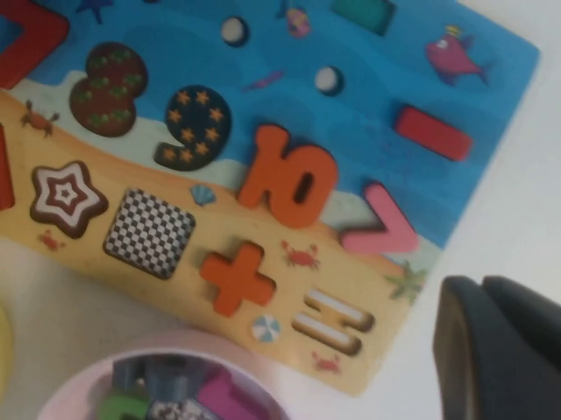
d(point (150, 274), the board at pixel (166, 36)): 4.4 in
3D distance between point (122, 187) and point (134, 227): 0.8 in
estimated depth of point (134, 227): 9.9 in
